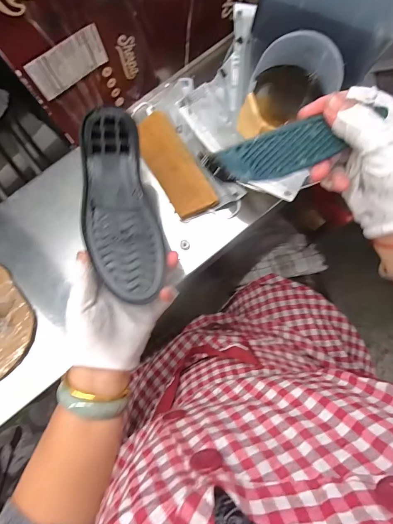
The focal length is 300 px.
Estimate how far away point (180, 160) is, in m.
0.392
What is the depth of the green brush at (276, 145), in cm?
23.2
